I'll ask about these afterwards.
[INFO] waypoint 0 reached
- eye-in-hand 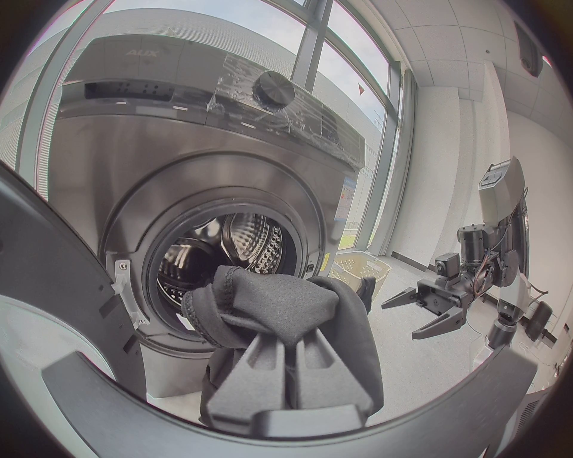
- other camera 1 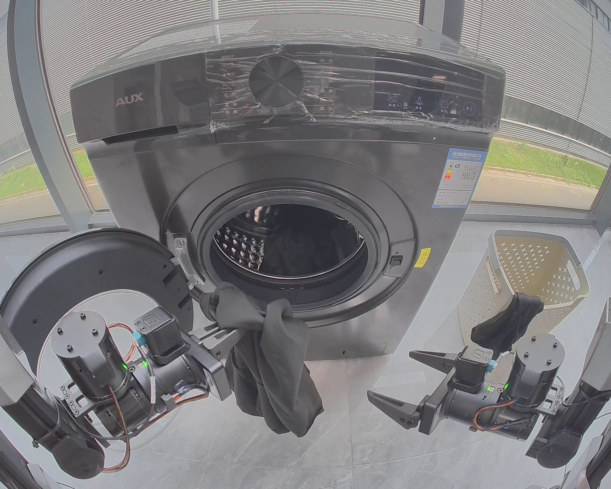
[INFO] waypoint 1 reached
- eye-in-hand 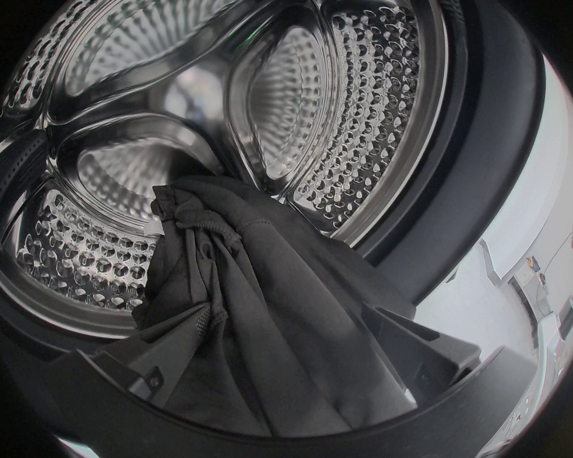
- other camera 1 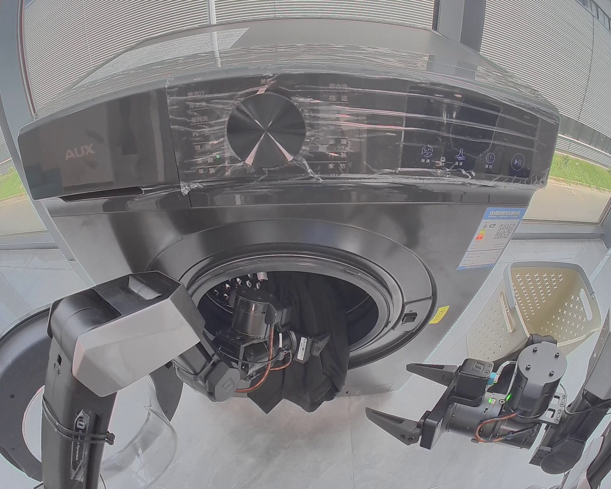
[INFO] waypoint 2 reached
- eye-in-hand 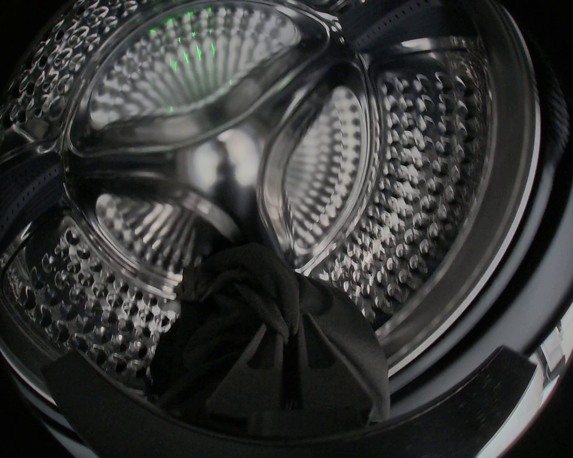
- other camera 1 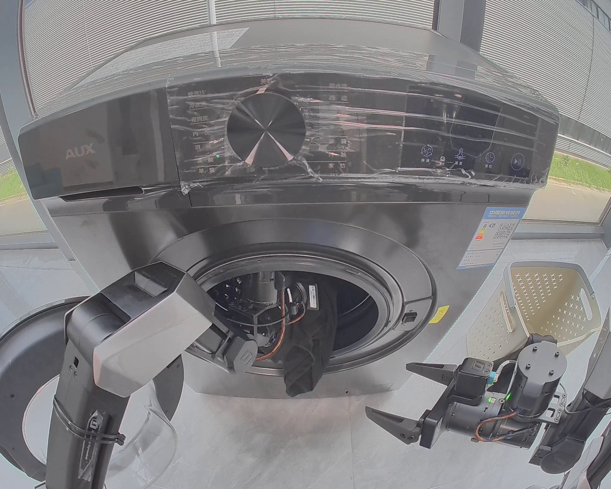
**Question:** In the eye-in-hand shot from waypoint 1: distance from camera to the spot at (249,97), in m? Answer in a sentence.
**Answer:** Relative to the camera, the spot at (249,97) sits at a depth of 0.181 metres.

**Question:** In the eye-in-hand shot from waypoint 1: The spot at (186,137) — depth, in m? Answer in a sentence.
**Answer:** From the lens, the spot at (186,137) is about 0.173 metres away.

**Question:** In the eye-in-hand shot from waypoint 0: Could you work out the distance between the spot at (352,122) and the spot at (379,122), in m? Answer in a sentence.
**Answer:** The actual distance between the spot at (352,122) and the spot at (379,122) is close to 0.654 metres.

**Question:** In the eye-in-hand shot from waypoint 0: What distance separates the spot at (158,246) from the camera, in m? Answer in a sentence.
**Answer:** The spot at (158,246) sits 0.175 metres from the camera.

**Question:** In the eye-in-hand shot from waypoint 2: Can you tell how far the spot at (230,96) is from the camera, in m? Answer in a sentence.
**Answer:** The depth of the spot at (230,96) is 0.122 metres.

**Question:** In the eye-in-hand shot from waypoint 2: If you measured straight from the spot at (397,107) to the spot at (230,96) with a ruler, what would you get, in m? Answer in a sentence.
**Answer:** The vector from the spot at (397,107) to the spot at (230,96) has a length of 0.225 metres.

